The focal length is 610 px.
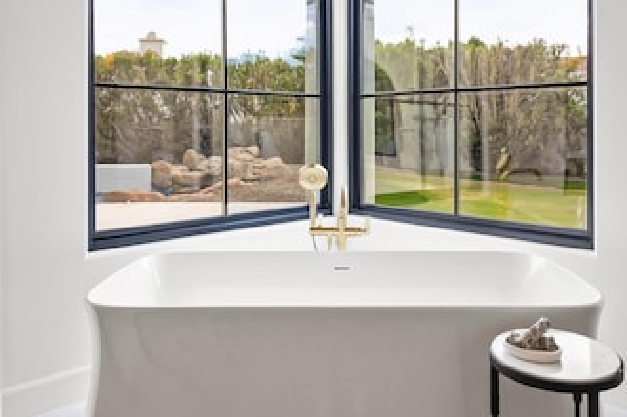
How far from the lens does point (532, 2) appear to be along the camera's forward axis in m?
2.59

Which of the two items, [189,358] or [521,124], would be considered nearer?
[189,358]

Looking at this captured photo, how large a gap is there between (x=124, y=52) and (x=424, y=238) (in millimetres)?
1661

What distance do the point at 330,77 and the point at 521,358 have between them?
2152 millimetres

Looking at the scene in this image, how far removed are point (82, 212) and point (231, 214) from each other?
78cm

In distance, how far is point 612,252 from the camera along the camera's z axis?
236 centimetres

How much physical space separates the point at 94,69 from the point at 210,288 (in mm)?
1024

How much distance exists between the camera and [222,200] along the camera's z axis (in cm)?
304

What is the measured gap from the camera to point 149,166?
2.77 meters

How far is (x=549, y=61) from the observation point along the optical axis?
8.44 feet

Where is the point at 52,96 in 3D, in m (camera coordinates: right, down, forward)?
(-1.00, -0.44, 2.35)

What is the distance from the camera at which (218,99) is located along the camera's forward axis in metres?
2.95

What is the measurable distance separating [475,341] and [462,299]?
726mm

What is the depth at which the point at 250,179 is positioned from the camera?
3.13 meters

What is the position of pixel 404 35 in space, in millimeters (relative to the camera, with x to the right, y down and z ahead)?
(487, -922, 3127)

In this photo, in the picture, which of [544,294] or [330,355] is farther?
[544,294]

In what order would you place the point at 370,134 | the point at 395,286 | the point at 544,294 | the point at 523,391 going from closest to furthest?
the point at 523,391 → the point at 544,294 → the point at 395,286 → the point at 370,134

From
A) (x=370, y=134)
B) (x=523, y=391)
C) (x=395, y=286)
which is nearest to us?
(x=523, y=391)

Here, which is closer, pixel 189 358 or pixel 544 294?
pixel 189 358

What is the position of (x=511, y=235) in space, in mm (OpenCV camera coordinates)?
(885, 112, 2712)

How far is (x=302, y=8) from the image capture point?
10.6 feet

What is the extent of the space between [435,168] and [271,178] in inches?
33.4

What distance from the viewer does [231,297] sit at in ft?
8.32
